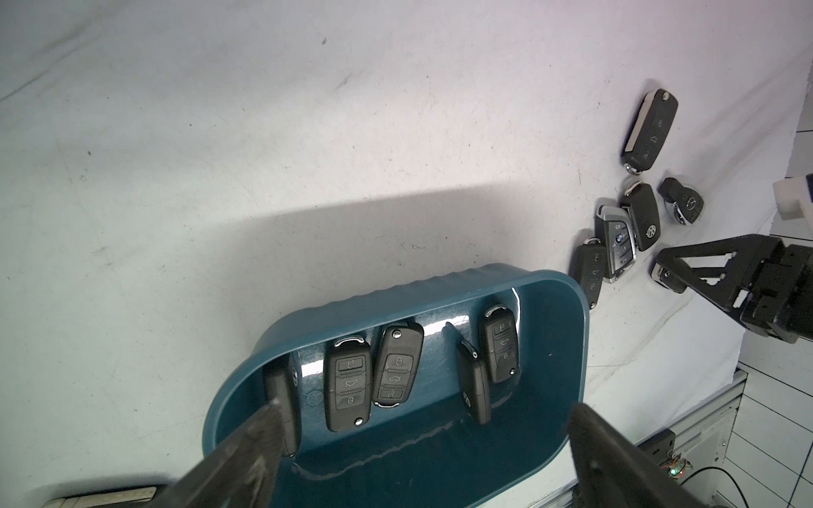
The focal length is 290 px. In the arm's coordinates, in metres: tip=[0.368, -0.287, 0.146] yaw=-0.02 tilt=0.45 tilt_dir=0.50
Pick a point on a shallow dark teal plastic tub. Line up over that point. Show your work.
Shallow dark teal plastic tub: at (419, 457)
Spot straight below the gripper: (371, 328)
Error right in the picture ~ 0.045 m
Error up in the picture ~ -0.139 m
Picture right, in the arm's axes = (cos(yaw), sin(yaw)) = (cos(-0.02), sin(-0.02)) = (1.000, -0.020)
Picture up, in the arm's axes = (-sin(yaw), cos(yaw)) = (0.020, 1.000)
Move = error right * picture right + error up * picture up = 0.045 * (1.000, -0.020) + (-0.139) * (0.020, 1.000) = (0.042, -0.140) m
Target = tip + move = (0.368, -0.287) + (0.042, -0.140) = (0.410, -0.427) m
Length of the move = sqrt(0.042**2 + (-0.140)**2) = 0.146 m
Lined up already (within 0.02 m)? 0.146 >= 0.02, so no
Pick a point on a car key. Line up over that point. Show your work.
Car key: at (348, 367)
Spot straight below the gripper: (371, 328)
Error right in the picture ~ -0.007 m
Error up in the picture ~ -0.047 m
Picture right, in the arm's axes = (cos(yaw), sin(yaw)) = (cos(-0.02), sin(-0.02)) = (1.000, -0.020)
Picture up, in the arm's axes = (-sin(yaw), cos(yaw)) = (0.020, 1.000)
Move = error right * picture right + error up * picture up = -0.007 * (1.000, -0.020) + (-0.047) * (0.020, 1.000) = (-0.008, -0.047) m
Target = tip + move = (0.368, -0.287) + (-0.008, -0.047) = (0.360, -0.334) m
Length of the move = sqrt((-0.008)**2 + (-0.047)**2) = 0.048 m
Lined up already (within 0.02 m)? 0.048 >= 0.02, so no
